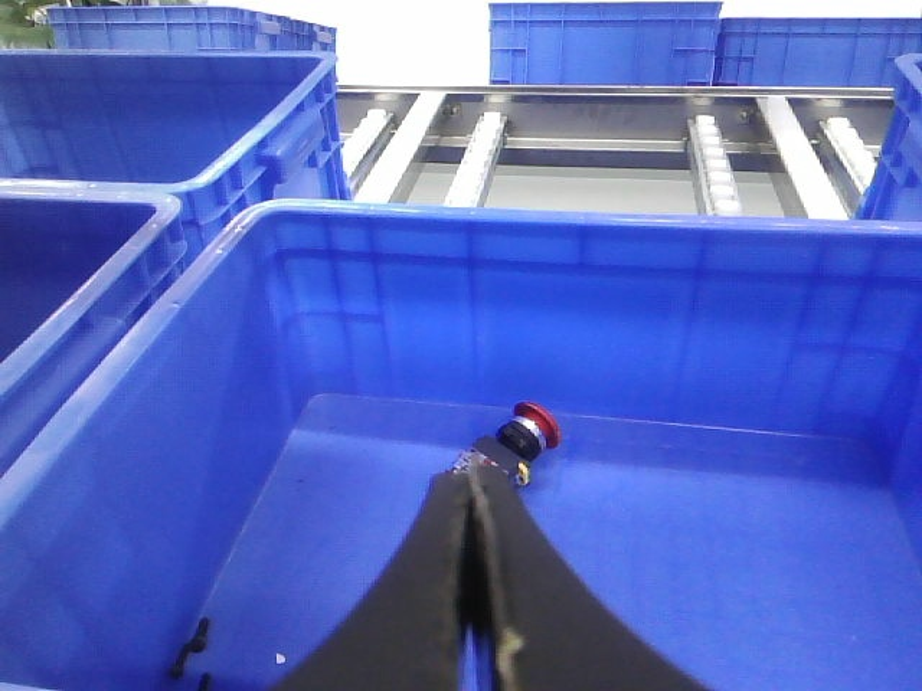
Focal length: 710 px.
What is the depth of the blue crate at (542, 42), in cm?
132.2
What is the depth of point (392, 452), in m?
0.495
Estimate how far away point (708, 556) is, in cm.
41.8
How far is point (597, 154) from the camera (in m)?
1.068
